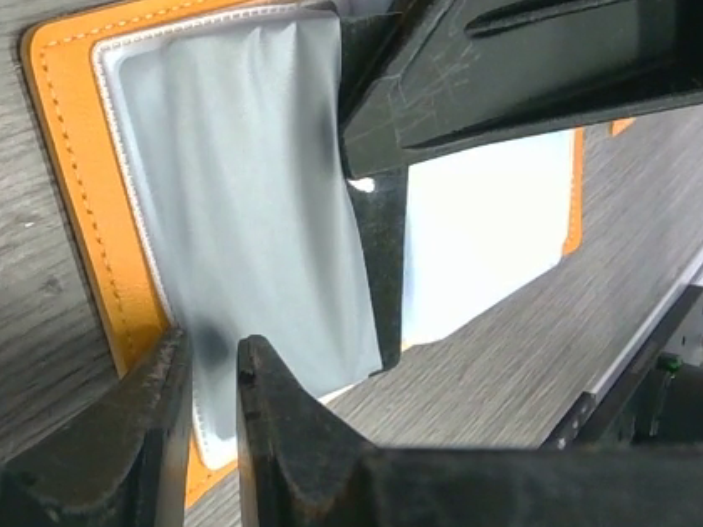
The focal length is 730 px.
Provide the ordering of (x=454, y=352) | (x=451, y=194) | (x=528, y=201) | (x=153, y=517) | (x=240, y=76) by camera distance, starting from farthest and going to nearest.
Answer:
(x=454, y=352), (x=528, y=201), (x=451, y=194), (x=240, y=76), (x=153, y=517)

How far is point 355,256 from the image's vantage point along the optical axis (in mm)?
167

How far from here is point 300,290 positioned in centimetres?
16.0

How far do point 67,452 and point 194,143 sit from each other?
0.07 m

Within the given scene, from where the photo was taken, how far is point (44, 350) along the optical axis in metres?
0.12

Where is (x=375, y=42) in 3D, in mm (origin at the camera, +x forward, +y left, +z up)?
(153, -5, 46)

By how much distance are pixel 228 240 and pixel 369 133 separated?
3.6 centimetres

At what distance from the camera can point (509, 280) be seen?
218mm

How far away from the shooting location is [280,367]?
0.12 m

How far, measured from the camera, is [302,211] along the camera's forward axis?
15.5 cm

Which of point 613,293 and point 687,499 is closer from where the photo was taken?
point 687,499

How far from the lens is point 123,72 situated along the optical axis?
125 millimetres

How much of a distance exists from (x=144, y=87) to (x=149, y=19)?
0.01m

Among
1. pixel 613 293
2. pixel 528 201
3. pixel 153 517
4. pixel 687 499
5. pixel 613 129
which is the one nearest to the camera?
pixel 687 499

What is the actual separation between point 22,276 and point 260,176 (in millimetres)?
52

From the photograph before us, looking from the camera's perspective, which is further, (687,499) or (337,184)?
(337,184)

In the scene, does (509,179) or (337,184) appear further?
(509,179)

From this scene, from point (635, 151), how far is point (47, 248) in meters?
0.31

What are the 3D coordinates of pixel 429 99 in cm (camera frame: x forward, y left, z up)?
(15.2, -1.5, 3.3)

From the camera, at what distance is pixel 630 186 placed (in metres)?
0.37

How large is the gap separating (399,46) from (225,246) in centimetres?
5.3

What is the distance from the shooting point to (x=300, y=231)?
0.16 m

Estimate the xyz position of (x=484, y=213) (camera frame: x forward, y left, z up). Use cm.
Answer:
(19.8, -3.4, 1.3)
